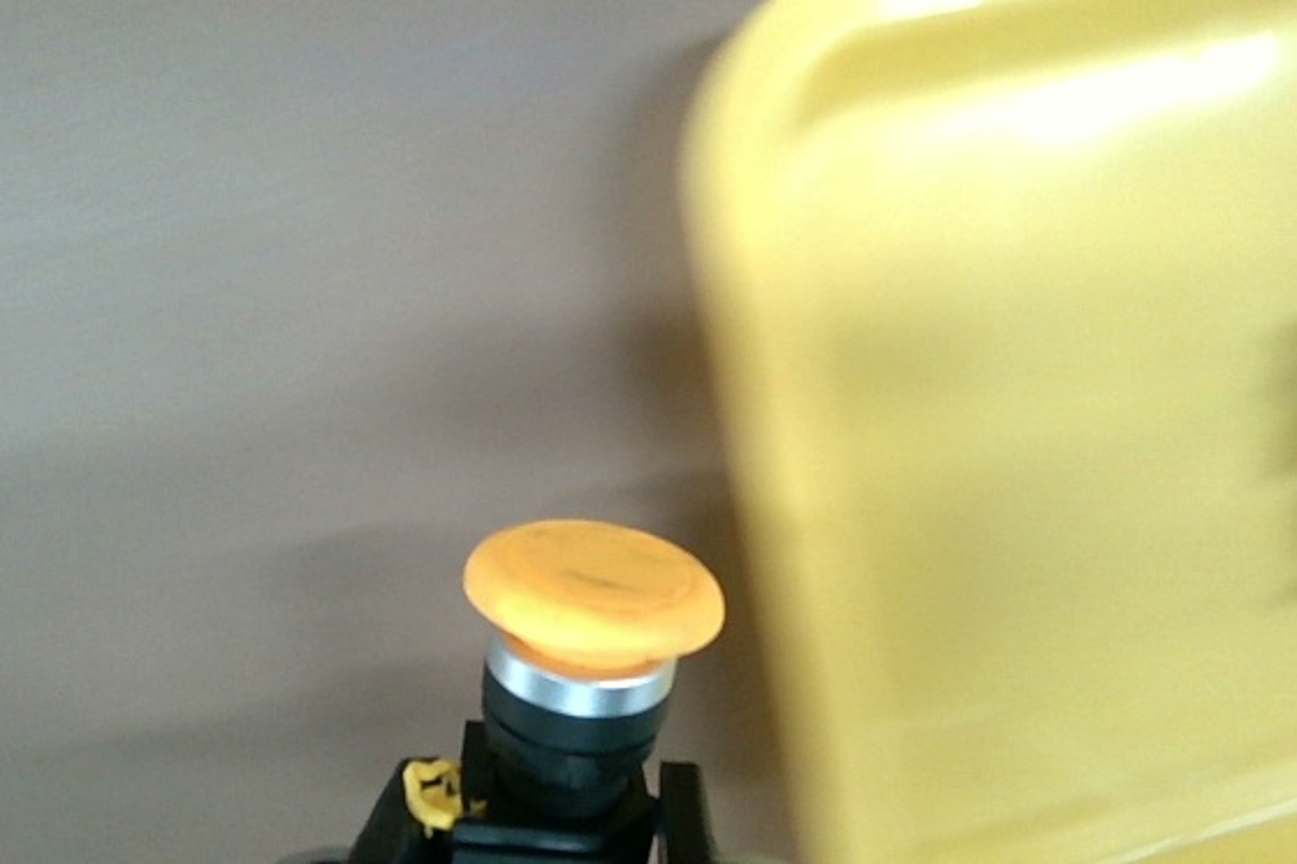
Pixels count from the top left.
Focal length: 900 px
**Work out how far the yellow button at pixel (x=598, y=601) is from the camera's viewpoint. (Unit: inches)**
5.0

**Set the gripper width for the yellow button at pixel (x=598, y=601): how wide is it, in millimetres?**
37

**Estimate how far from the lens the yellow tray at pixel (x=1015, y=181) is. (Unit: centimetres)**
20.9

